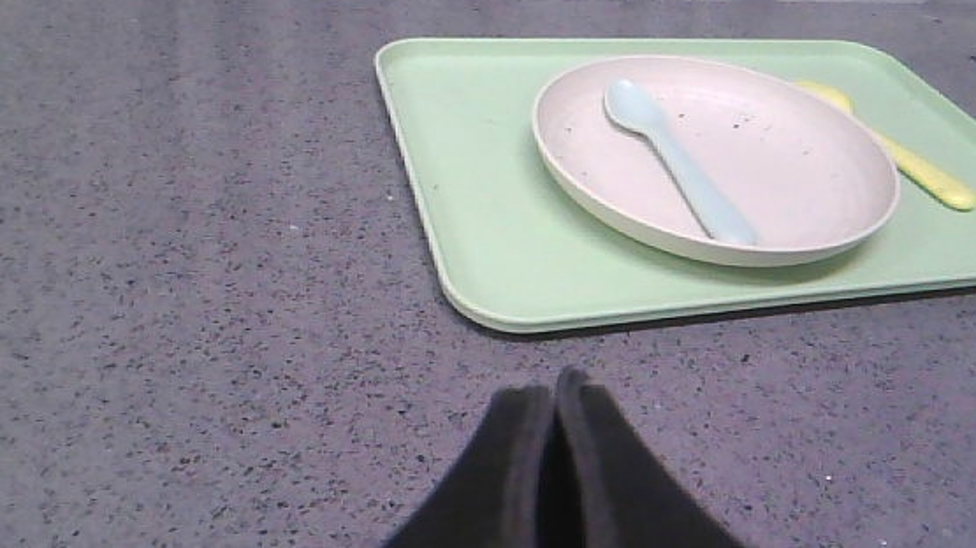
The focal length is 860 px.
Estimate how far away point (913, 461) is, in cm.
34.2
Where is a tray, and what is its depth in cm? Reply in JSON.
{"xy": [526, 264], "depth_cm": 40.3}
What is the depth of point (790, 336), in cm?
39.2
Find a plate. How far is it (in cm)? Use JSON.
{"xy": [804, 169], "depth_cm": 50.1}
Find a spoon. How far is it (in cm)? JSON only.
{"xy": [628, 106], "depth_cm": 51.6}
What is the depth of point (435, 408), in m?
0.329
